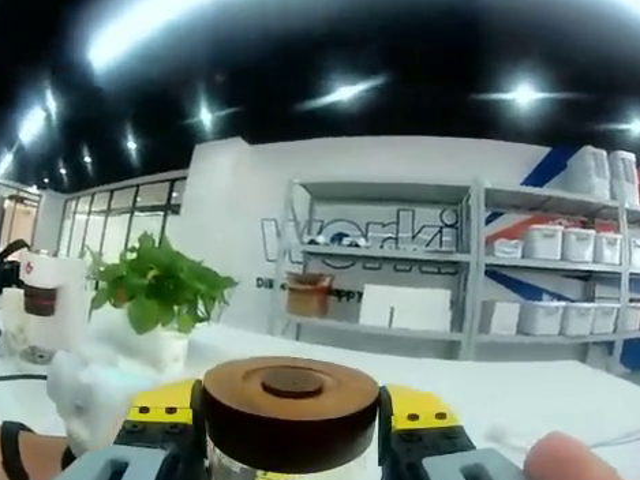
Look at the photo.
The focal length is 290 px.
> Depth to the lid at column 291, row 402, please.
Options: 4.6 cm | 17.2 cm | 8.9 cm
8.9 cm
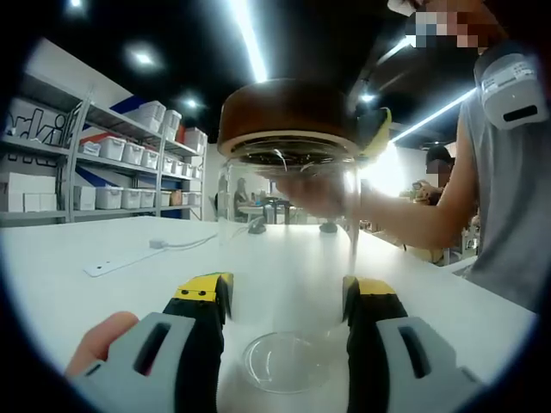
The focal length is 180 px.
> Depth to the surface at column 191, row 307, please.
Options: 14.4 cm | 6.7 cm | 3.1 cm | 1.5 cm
6.7 cm
